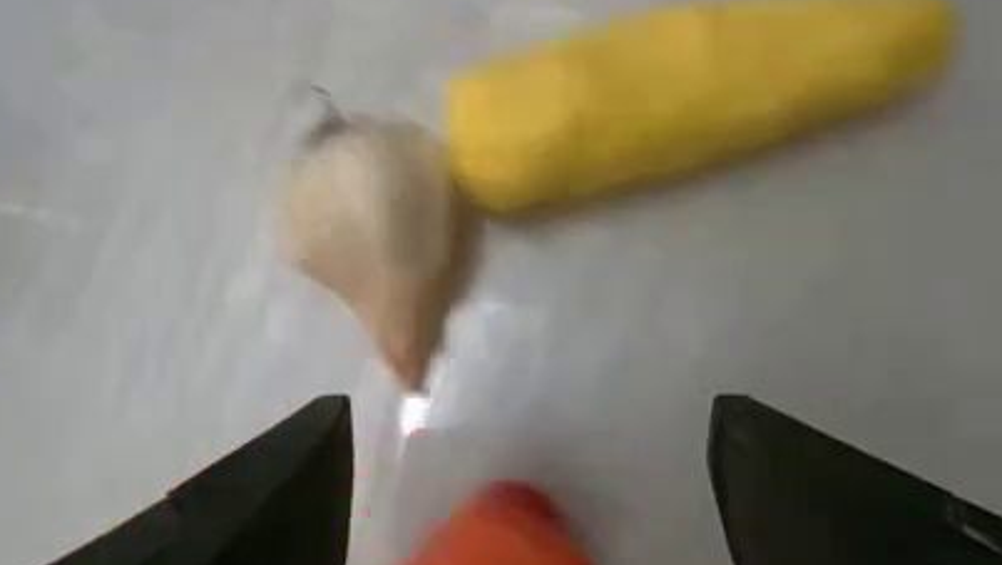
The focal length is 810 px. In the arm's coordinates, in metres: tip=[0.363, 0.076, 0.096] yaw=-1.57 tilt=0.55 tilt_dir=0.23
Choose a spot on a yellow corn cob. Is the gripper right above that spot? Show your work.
Yellow corn cob: pixel (640, 100)
Going straight down, the gripper lands at: (554, 443)
Offset right in the image ≈ 0.023 m
Offset up in the image ≈ 0.074 m
Image right, in the arm's axes = (cos(yaw), sin(yaw)) = (cos(-1.57), sin(-1.57)) = (0.001, -1.000)
Image up, in the arm's axes = (-sin(yaw), cos(yaw)) = (1.000, 0.001)
Move = offset right × image right + offset up × image up = 0.023 × (0.001, -1.000) + 0.074 × (1.000, 0.001) = (0.074, -0.023) m
Target = tip + move = (0.363, 0.076) + (0.074, -0.023) = (0.437, 0.053) m
Distance to move = √(0.074² + (-0.023)²) = 0.077 m
Lined up (within 0.02 m)? 0.077 ≥ 0.02, so no
